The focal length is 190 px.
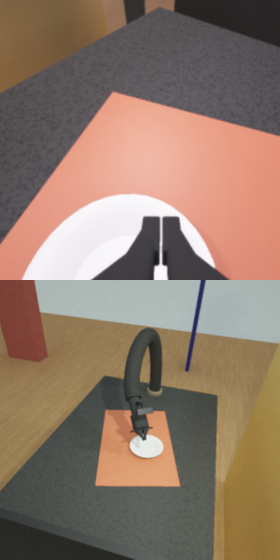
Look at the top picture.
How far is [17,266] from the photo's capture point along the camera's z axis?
0.17 m

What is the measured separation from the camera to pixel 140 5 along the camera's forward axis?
1.53m

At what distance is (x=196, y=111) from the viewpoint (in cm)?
24.6

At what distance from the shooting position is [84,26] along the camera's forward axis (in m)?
0.57

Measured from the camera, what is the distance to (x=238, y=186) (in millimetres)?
185

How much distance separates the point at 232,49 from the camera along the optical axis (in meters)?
0.32

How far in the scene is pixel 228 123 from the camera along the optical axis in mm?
230

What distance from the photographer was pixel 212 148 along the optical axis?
0.21m
